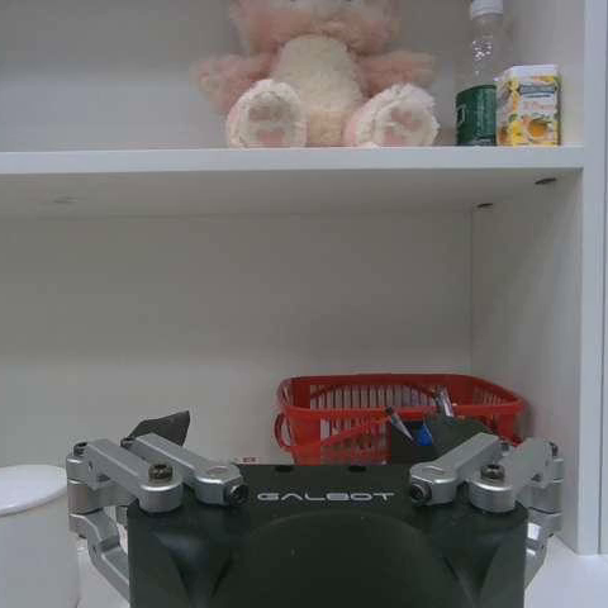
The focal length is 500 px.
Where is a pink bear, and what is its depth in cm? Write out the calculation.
Position in the image: (317, 82)
Edge pixels: (199, 74), (432, 72)
Apparent size = √((432 − 199)² + (74 − 72)²) = 233 px
Real size ≈ 24.2 cm
Distance = focal length × real size ÷ apparent size = 500 × 24.2 ÷ 233 = 51.9 cm
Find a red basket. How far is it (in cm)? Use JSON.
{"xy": [333, 417], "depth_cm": 47.1}
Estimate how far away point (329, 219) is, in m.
0.644
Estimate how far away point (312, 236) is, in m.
0.644
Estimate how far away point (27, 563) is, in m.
0.319
